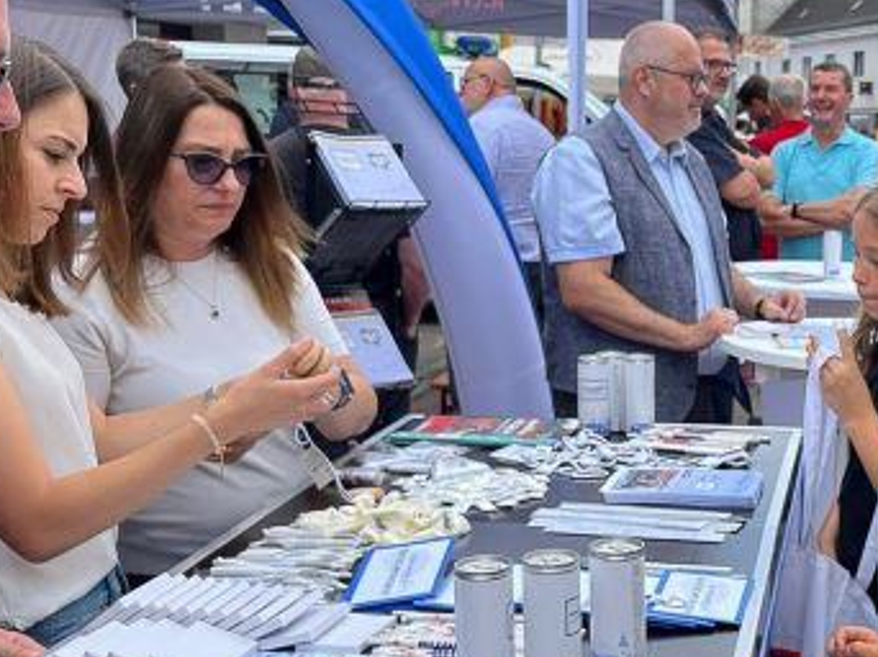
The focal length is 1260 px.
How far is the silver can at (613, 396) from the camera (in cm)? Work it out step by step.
Opposite edges: (611, 351), (621, 431)
Real size ≈ 18.7 cm
Size in the image = √((621 − 611)² + (431 − 351)²) = 81 px
Depth = focal length × real size / size in the image = 1260 × 18.7 / 81 = 290.9 cm
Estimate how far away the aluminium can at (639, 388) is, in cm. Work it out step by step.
Opposite edges: (638, 353), (638, 428)
Real size ≈ 17.4 cm
Size in the image = 428 − 353 = 75 px
Depth = focal length × real size / size in the image = 1260 × 17.4 / 75 = 292.3 cm
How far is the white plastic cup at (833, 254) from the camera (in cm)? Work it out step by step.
Opposite edges: (833, 229), (832, 278)
Real size ≈ 19.9 cm
Size in the image = √((833 − 832)² + (278 − 229)²) = 49 px
Depth = focal length × real size / size in the image = 1260 × 19.9 / 49 = 511.7 cm
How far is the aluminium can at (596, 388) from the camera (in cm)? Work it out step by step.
Opposite edges: (596, 353), (596, 431)
Real size ≈ 18.3 cm
Size in the image = 431 − 353 = 78 px
Depth = focal length × real size / size in the image = 1260 × 18.3 / 78 = 295.6 cm
